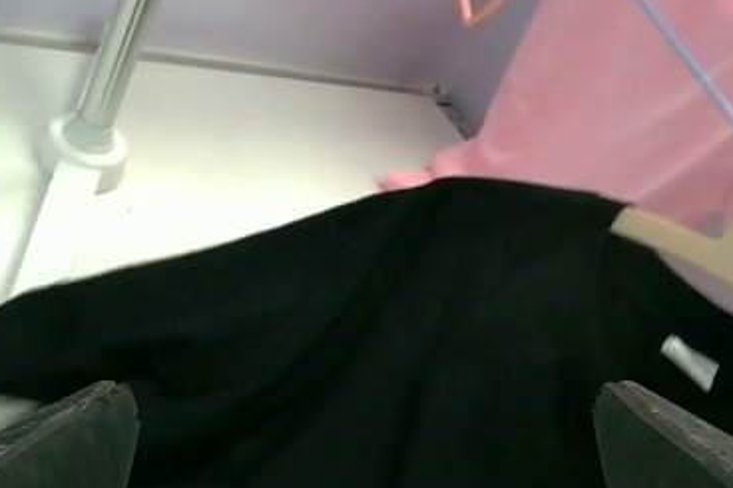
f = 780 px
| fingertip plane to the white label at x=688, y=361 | 6 inches |
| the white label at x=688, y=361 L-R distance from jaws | 6 inches to the right |
